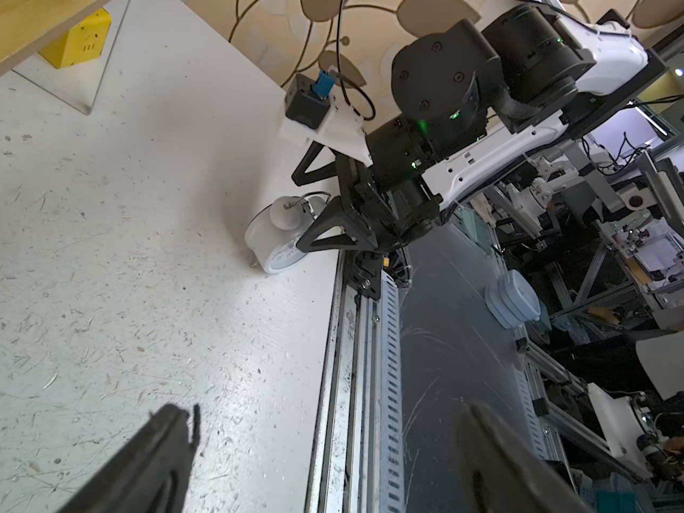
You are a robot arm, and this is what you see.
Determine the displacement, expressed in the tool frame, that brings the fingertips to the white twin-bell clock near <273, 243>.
57 millimetres to the left, 110 millimetres down, 276 millimetres forward
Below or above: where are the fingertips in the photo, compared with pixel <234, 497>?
above
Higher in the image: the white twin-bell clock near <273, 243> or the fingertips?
the white twin-bell clock near <273, 243>
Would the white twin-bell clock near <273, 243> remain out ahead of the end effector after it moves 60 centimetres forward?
no
